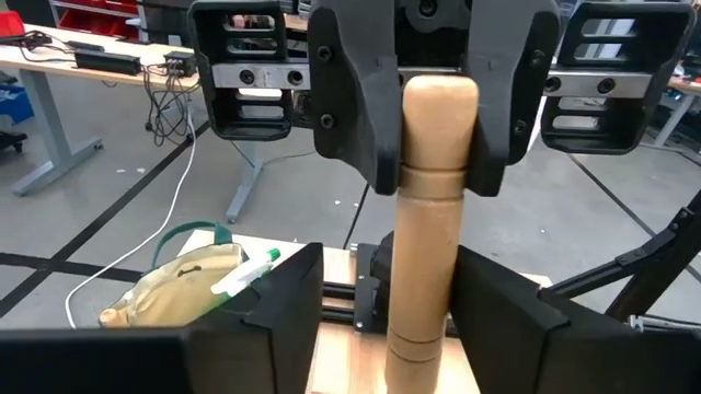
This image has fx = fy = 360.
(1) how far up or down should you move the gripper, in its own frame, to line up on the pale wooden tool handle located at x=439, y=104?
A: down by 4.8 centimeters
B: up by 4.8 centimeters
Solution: B: up by 4.8 centimeters
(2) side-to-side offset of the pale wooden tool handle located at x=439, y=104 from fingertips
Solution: right by 0.9 centimeters
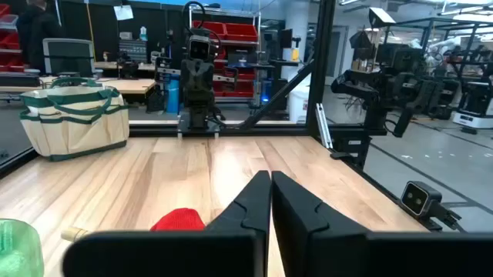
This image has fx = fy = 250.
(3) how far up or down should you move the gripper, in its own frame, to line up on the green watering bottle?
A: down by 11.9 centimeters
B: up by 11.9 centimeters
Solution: A: down by 11.9 centimeters
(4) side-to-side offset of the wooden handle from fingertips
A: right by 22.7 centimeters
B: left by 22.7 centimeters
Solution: B: left by 22.7 centimeters
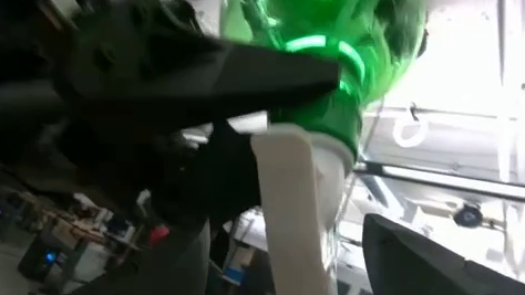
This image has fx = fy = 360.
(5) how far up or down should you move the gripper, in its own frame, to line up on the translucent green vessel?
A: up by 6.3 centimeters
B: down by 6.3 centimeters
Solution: A: up by 6.3 centimeters
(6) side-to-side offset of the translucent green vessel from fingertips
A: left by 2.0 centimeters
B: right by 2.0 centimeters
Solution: B: right by 2.0 centimeters
